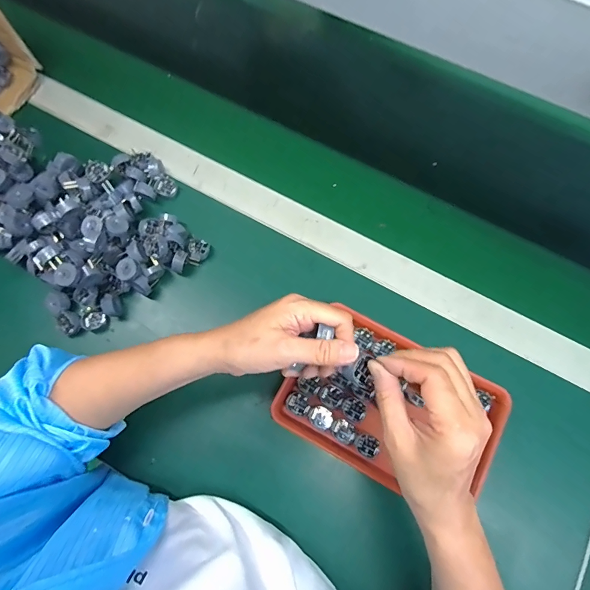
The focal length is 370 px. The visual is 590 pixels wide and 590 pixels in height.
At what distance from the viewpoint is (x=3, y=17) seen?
0.511 m

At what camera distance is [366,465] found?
40.9 centimetres

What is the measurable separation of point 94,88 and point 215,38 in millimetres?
461

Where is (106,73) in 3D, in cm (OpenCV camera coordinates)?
(-29.4, -34.5, 57.6)

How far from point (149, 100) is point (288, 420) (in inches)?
21.59

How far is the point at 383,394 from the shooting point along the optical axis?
281 millimetres

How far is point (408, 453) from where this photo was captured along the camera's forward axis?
0.264 metres

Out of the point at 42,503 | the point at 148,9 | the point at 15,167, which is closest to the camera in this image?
the point at 42,503

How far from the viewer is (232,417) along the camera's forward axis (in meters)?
0.432

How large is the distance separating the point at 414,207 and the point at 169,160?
412 mm

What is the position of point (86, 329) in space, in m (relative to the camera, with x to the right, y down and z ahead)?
(-0.257, 0.043, 0.458)

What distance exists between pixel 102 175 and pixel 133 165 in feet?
0.139

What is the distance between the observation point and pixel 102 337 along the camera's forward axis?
0.465 meters

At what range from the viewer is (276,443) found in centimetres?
42.2

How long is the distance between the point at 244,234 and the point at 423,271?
247 mm

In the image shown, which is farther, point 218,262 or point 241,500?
point 218,262

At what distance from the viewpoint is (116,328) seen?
465 millimetres

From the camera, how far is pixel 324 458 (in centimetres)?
41.7

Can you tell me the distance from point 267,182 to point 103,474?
1.714 ft

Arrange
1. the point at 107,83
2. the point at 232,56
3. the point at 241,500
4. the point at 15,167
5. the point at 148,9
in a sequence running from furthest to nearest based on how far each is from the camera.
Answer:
the point at 232,56 → the point at 148,9 → the point at 107,83 → the point at 15,167 → the point at 241,500

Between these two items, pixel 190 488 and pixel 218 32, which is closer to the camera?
pixel 190 488

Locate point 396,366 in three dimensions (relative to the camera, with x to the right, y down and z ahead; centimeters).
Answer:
(7.6, 5.4, 28.0)

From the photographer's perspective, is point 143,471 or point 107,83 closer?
point 143,471
